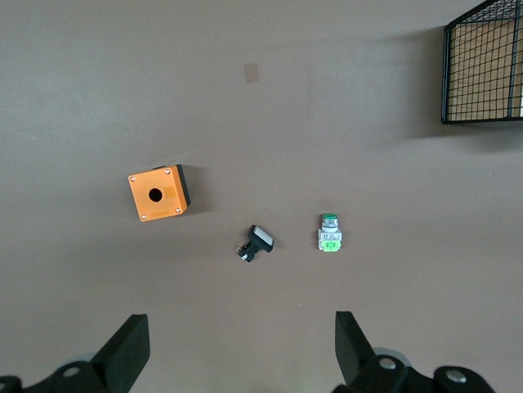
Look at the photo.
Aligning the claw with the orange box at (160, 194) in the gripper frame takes 15.9 cm left and 4.0 cm up.
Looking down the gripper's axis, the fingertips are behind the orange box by 35.5 cm.
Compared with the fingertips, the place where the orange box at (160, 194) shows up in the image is higher.
